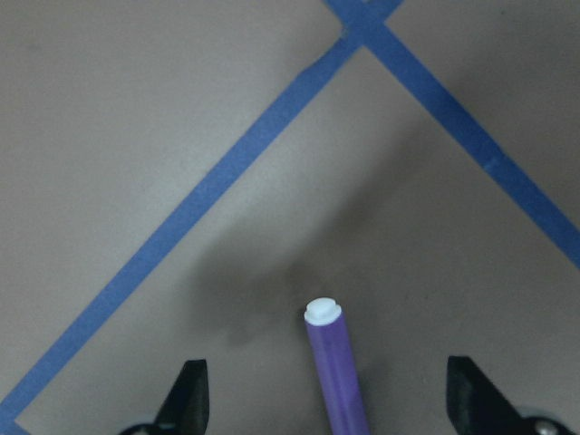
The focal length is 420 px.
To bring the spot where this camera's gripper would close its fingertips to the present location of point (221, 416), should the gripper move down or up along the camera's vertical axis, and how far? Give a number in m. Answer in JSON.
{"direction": "down", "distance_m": 0.032}

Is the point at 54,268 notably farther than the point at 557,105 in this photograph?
Yes

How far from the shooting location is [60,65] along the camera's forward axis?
15.6 cm

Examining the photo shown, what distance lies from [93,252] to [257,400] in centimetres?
9.6

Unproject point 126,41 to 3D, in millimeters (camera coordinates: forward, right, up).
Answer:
(153, -61, 65)

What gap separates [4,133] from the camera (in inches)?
6.41

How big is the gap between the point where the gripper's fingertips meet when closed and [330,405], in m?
0.030

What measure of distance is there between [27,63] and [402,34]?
139mm

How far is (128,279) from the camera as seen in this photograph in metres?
0.176

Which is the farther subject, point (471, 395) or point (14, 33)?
point (14, 33)

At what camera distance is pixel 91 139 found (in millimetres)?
162

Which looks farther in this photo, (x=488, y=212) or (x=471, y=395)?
(x=488, y=212)

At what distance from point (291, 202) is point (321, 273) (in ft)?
0.105

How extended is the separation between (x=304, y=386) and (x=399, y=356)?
0.044 metres

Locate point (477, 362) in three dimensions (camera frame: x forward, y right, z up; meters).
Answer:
(0.180, 0.079, -0.062)

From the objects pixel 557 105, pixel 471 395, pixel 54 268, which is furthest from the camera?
pixel 54 268

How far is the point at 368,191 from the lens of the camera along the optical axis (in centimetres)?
16.4

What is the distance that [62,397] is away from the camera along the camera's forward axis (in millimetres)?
191

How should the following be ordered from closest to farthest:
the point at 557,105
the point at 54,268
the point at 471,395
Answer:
the point at 471,395 → the point at 557,105 → the point at 54,268

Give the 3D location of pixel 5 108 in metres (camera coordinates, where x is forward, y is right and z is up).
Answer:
(0.161, -0.110, 0.043)

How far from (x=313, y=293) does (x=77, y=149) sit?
11.0cm

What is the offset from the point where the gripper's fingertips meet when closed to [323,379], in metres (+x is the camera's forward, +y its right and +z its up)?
(0.016, 0.000, -0.010)

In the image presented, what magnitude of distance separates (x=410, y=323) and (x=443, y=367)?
0.026 m

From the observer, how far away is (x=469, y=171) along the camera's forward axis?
161 millimetres

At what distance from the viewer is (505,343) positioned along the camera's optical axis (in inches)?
6.99

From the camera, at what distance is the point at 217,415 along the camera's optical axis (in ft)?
0.627

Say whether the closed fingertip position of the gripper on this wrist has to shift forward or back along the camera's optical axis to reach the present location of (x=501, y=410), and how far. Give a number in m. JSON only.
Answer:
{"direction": "back", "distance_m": 0.049}
